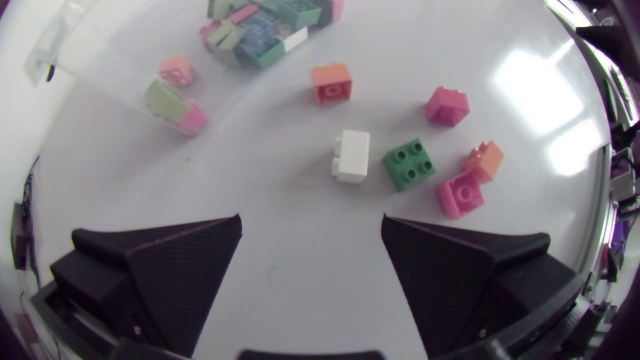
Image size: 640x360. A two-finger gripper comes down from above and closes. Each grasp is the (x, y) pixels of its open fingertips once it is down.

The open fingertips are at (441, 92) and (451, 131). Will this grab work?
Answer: Yes

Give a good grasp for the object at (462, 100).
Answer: [[441, 140], [443, 85]]

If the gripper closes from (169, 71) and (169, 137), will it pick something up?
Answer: Yes

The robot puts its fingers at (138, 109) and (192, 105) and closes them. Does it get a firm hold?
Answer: Yes

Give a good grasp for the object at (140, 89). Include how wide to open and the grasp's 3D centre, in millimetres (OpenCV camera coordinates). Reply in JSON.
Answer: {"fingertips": [[161, 128], [171, 80]], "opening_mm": 44, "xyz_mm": [-112, -47, 146]}

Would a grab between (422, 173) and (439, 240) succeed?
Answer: No

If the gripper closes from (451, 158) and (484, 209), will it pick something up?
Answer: Yes

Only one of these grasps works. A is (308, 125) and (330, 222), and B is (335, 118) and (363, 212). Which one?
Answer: B

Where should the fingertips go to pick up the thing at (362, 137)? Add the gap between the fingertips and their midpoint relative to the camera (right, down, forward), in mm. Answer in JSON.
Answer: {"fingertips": [[320, 158], [376, 164]], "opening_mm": 45, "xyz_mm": [30, -1, 177]}

